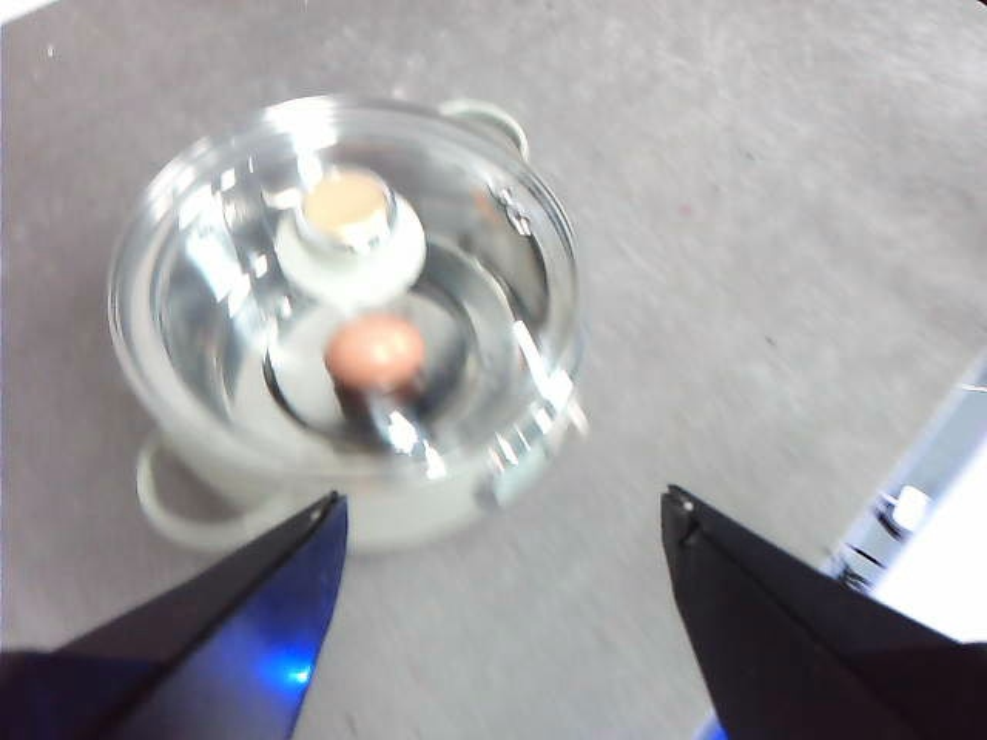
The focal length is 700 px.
gripper advance to level with the brown egg at [375, 352] - 18cm.
forward distance from the fingertips along the approach axis to the pot at [349, 309] - 20cm.
side shift to align with the pot at [349, 309] - Left by 7cm.
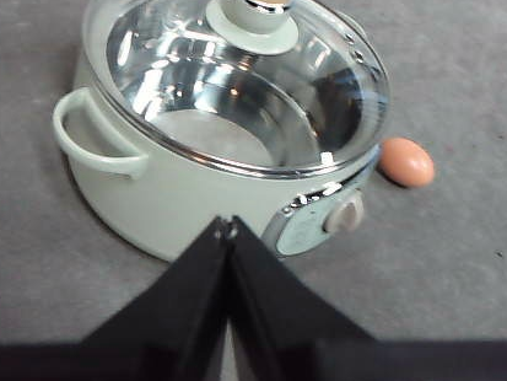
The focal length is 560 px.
gripper advance to level with the pot at [192, 184] - 20cm.
side shift to align with the pot at [192, 184] - Left by 2cm.
